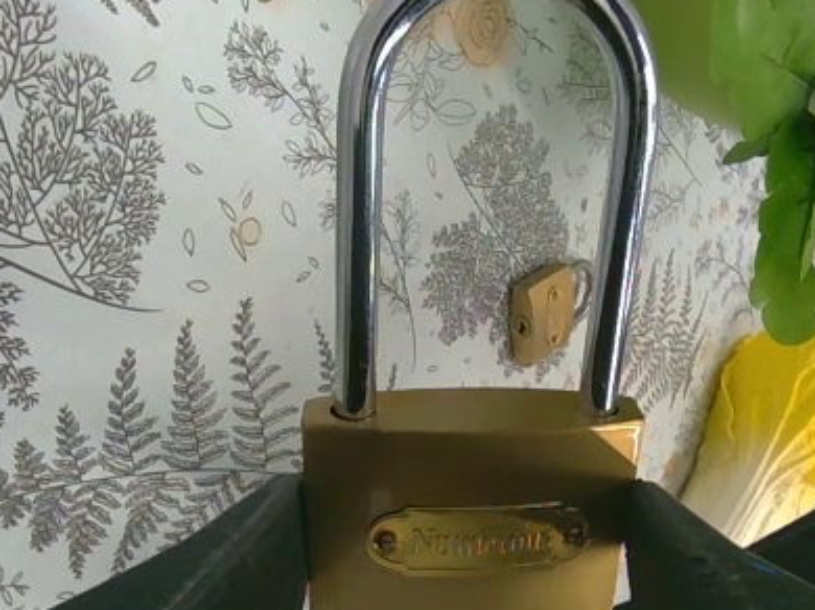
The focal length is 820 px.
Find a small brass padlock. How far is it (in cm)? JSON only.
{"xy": [546, 312], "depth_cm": 34.1}
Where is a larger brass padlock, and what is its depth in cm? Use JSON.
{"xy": [471, 517], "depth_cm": 13.9}
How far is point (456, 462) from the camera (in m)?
0.136
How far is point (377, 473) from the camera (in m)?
0.136
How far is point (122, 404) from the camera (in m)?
0.209
